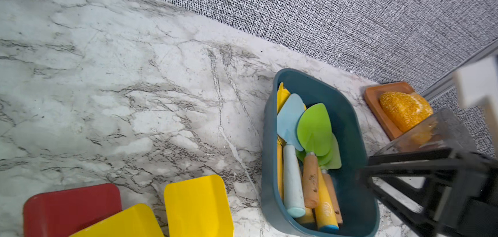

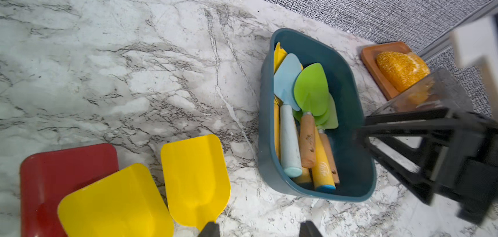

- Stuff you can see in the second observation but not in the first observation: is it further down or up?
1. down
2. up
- 1.
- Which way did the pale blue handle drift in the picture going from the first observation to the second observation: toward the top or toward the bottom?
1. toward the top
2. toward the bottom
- 1.
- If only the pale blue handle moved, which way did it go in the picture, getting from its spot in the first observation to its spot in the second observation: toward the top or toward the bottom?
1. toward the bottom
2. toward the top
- 2.
